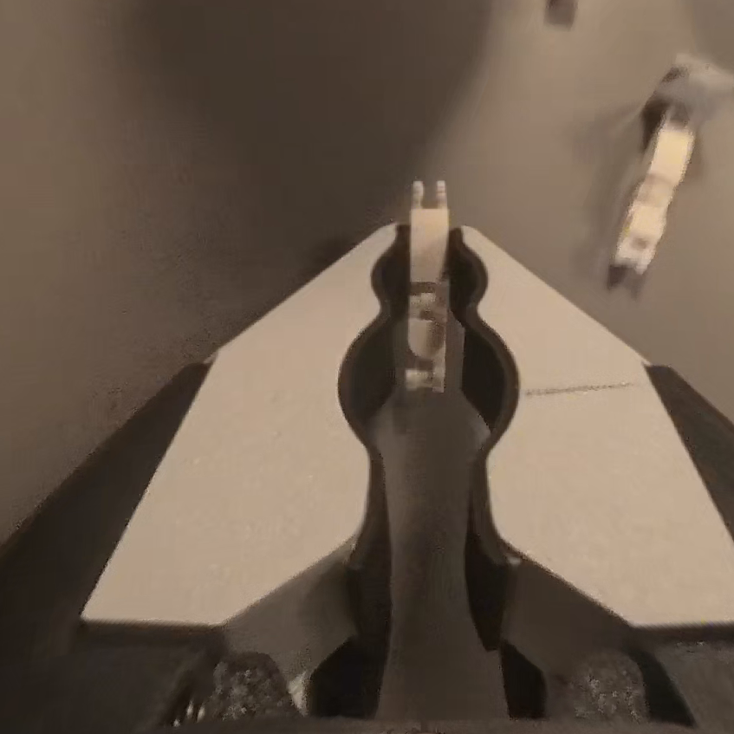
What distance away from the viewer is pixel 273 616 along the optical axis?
71mm

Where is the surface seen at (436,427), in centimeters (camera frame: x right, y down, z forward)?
(1.6, 1.2, 15.2)

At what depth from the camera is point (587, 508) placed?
7.5cm

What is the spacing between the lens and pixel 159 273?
154 mm

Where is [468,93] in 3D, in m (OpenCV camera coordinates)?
(0.027, -0.069, 0.167)

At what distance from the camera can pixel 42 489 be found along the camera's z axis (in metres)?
0.145

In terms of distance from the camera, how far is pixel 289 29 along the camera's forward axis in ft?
0.548

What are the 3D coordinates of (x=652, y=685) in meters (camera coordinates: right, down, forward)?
(0.027, 0.029, 0.065)

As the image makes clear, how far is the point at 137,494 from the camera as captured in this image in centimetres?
8.2

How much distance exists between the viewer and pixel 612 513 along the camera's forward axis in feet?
0.244

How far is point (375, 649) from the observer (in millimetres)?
143

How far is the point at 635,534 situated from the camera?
72mm
